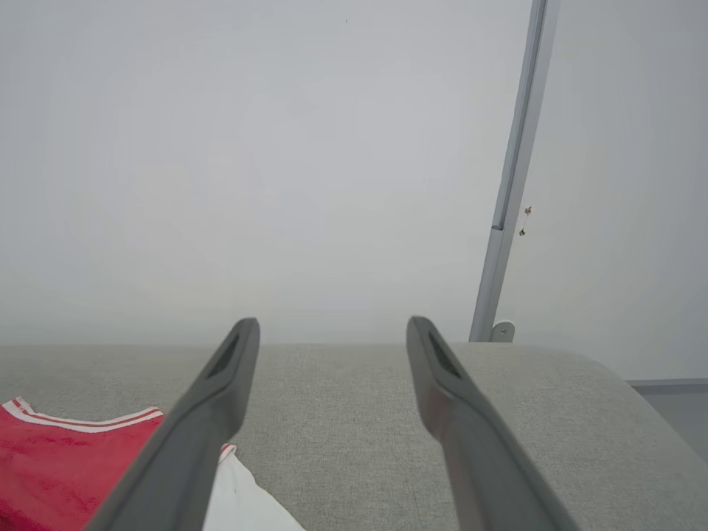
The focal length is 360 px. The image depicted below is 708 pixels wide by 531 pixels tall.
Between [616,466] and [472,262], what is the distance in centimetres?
34.4

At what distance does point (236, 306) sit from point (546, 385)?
463 millimetres

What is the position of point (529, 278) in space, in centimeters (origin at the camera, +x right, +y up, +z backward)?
(32.8, -2.4, -71.2)

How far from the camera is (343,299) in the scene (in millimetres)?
630

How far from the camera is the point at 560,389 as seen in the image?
434 mm

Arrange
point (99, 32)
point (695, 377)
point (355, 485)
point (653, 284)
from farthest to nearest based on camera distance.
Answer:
1. point (695, 377)
2. point (653, 284)
3. point (99, 32)
4. point (355, 485)

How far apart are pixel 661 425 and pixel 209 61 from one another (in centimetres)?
67.0

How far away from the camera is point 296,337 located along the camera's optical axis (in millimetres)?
650

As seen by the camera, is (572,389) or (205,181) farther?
(205,181)

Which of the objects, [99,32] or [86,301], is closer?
[99,32]

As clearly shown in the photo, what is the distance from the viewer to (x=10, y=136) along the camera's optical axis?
0.457 m

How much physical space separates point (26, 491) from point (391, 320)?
1.709ft

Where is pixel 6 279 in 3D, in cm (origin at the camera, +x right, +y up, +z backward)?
(-57.9, -2.4, -55.1)

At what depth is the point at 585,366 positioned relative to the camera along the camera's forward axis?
19.06 inches

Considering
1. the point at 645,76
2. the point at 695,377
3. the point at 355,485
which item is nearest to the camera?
the point at 355,485

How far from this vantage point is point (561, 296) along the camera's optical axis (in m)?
0.737

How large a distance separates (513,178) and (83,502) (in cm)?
65.2

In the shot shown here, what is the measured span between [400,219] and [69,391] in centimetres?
48.7

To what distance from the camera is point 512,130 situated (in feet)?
1.852

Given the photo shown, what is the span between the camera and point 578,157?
617 mm

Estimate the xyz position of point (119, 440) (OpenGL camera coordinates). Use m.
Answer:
(-0.213, -0.160, -0.313)

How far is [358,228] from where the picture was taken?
22.81 inches

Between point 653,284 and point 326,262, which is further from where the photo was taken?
point 653,284
